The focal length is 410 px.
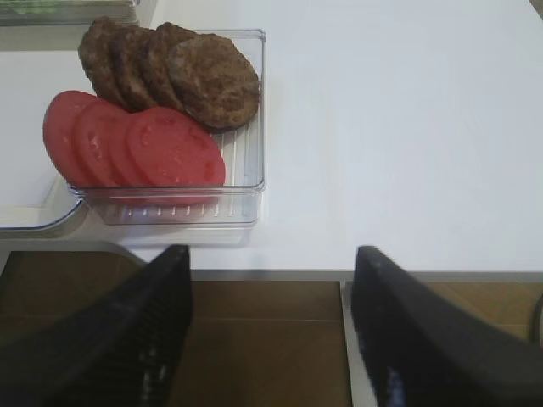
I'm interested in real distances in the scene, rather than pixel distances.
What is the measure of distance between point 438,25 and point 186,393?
97.1 cm

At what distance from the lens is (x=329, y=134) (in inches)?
14.83

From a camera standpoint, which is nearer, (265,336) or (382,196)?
(382,196)

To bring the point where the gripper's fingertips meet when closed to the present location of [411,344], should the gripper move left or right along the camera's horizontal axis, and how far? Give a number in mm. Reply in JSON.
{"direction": "right", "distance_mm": 26}

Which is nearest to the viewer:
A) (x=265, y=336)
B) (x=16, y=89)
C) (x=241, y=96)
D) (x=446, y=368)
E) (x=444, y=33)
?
(x=446, y=368)

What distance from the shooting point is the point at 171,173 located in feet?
0.987

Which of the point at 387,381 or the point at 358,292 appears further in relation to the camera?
the point at 358,292

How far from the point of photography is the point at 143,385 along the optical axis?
0.274 ft

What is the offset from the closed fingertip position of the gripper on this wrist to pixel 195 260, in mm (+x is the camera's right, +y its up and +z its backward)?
(-56, -25, -176)

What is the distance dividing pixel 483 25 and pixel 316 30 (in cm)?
19.5

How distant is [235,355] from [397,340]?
1080 mm

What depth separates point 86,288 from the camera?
1187 mm

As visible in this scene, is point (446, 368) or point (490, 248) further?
point (490, 248)

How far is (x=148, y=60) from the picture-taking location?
333mm

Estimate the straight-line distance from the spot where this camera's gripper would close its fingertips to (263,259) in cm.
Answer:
17.9

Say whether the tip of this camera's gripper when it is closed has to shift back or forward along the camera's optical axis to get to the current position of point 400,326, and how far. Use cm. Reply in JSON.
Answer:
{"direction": "back", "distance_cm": 3.8}

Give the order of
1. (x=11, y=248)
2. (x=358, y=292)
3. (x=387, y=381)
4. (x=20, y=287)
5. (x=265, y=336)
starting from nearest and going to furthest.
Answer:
(x=387, y=381) < (x=358, y=292) < (x=11, y=248) < (x=265, y=336) < (x=20, y=287)

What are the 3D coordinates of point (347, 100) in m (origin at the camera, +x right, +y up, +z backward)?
(0.072, 0.088, -0.405)

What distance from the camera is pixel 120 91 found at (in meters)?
0.328

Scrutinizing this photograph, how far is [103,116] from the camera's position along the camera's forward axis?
303mm

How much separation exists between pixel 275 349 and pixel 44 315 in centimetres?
63.6

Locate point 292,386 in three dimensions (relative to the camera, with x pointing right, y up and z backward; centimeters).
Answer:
(4.6, -48.7, -103.8)

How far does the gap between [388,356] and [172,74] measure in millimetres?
293

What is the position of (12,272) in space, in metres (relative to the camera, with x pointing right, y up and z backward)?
(-0.763, -0.239, -1.219)

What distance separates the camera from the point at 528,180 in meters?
0.345

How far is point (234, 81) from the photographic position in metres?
0.372

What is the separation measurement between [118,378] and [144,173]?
230mm
